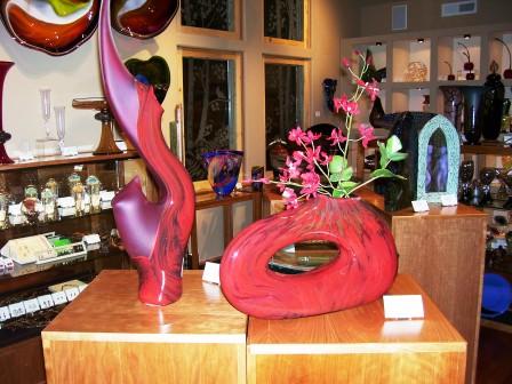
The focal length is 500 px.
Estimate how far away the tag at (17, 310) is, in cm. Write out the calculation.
Edges: (9, 311), (25, 307)
Actual size ≈ 8.0 cm
Apparent size = sqrt((25 - 9)^2 + (311 - 307)^2) = 16 px
Distance from the camera = focal length * actual size / apparent size = 500 * 8.0 / 16 = 250.0 cm
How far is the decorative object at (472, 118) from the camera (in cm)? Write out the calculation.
Edges: (472, 85), (472, 144)
Actual size ≈ 37.4 cm
Apparent size = 144 - 85 = 59 px
Distance from the camera = focal length * actual size / apparent size = 500 * 37.4 / 59 = 316.9 cm
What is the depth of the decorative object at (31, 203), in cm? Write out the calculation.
Edges: (29, 184), (30, 223)
Actual size ≈ 18.6 cm
Apparent size = sqrt((30 - 29)^2 + (223 - 184)^2) = 39 px
Distance from the camera = focal length * actual size / apparent size = 500 * 18.6 / 39 = 238.5 cm
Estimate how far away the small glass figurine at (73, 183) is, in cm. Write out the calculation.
Edges: (73, 172), (75, 192)
Actual size ≈ 11.1 cm
Apparent size = sqrt((75 - 73)^2 + (192 - 172)^2) = 20 px
Distance from the camera = focal length * actual size / apparent size = 500 * 11.1 / 20 = 277.5 cm
